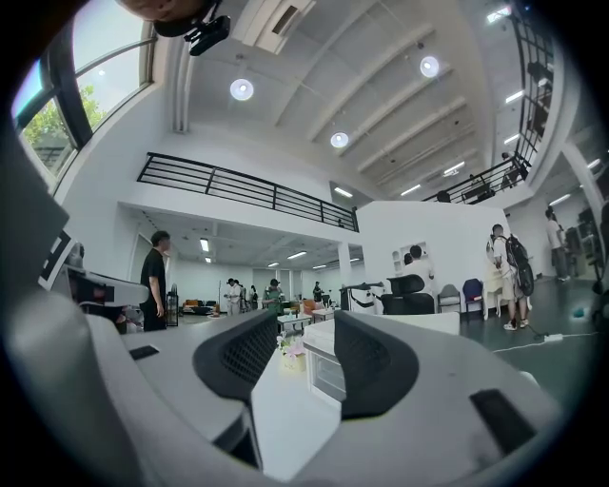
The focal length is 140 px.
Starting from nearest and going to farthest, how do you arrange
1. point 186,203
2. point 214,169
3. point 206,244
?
1. point 186,203
2. point 214,169
3. point 206,244

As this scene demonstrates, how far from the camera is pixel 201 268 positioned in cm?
621.9

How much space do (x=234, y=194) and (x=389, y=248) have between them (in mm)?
4350

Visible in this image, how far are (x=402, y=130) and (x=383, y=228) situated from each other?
4228mm

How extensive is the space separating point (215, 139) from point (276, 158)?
185.8 cm

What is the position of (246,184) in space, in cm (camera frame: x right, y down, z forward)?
(-142.6, -136.6, 325.7)

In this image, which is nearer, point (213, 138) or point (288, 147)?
point (213, 138)

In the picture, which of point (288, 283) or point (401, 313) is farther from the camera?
point (288, 283)

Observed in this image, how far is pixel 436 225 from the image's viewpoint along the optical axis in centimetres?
283.6

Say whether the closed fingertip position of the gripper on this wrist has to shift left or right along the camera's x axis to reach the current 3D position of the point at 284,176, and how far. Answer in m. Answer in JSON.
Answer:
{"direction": "left", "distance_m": 0.599}

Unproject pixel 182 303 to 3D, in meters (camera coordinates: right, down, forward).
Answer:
(-5.949, 3.111, 5.364)

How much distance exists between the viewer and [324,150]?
5.340 m

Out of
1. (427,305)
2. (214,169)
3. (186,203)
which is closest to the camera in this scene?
(427,305)

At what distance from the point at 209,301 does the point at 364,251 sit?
24.235 feet

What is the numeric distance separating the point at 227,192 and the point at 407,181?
27.657 feet

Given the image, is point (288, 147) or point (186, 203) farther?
point (288, 147)

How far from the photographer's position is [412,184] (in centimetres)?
650.1

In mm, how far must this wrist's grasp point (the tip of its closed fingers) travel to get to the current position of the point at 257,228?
3159

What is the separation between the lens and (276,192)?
3.625 meters

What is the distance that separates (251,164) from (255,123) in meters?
1.767

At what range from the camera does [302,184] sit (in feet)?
14.404

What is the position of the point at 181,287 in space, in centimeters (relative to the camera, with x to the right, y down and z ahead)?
(-601.1, 233.3, 551.9)

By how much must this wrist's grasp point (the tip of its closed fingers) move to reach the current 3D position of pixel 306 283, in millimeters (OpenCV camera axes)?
(104, 2465, 7874)

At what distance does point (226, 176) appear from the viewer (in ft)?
10.042

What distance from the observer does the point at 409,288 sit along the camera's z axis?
989mm

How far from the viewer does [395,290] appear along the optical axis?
42.50 inches

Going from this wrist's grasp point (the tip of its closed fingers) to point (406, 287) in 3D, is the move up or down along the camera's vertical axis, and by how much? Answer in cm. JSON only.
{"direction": "down", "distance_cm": 34.2}
